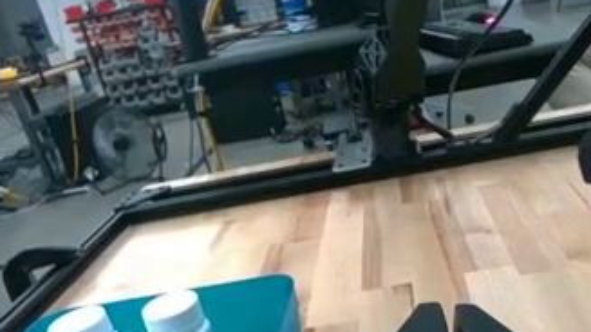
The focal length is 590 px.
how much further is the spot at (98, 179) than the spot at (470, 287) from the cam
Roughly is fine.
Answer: 140 inches
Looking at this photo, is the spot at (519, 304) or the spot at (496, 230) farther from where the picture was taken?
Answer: The spot at (496, 230)
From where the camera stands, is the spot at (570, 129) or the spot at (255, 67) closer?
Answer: The spot at (570, 129)
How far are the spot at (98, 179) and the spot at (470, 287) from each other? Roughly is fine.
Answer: 150 inches
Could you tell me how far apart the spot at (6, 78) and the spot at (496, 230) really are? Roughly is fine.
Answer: 156 inches
